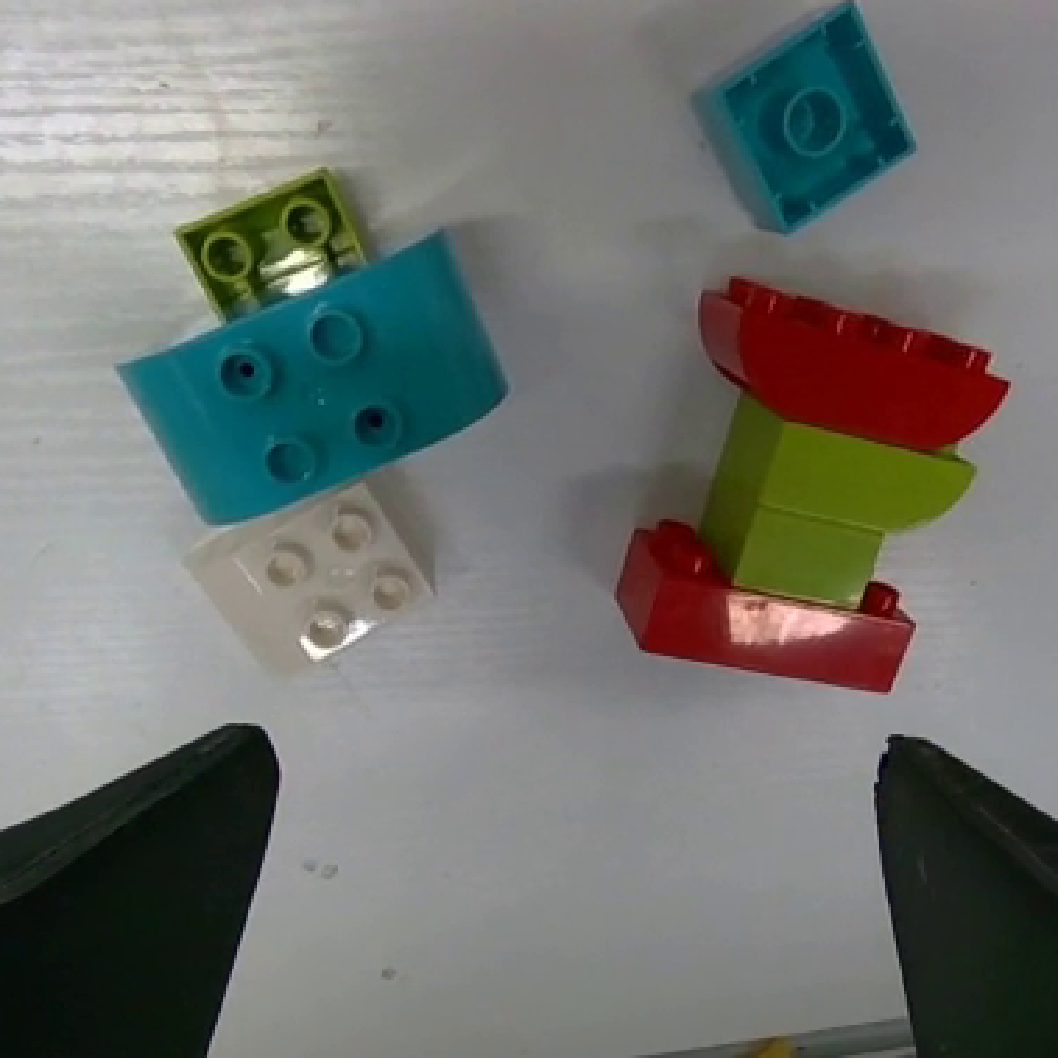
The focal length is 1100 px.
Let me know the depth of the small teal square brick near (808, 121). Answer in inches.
8.5 inches
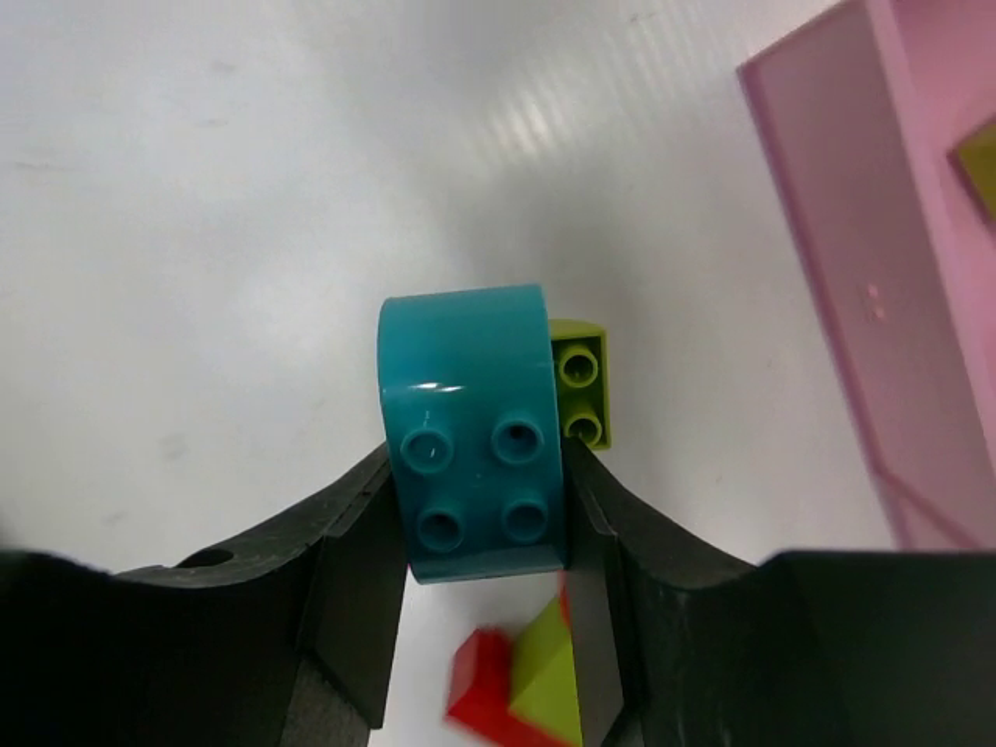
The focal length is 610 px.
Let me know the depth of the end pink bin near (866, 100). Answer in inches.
4.9 inches
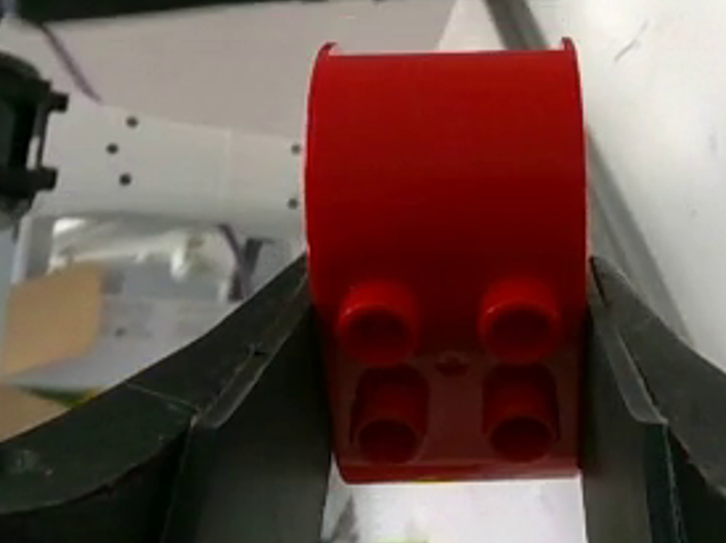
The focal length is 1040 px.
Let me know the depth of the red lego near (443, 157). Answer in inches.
4.5 inches
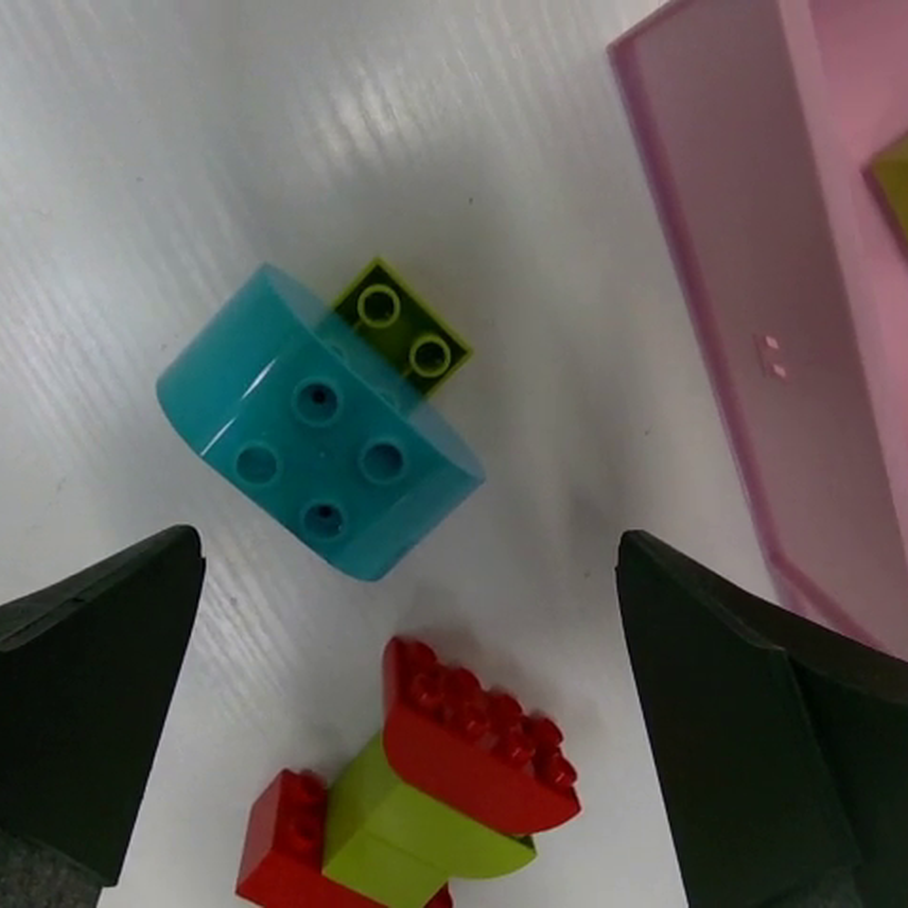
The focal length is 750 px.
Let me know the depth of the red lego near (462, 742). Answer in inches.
7.6 inches
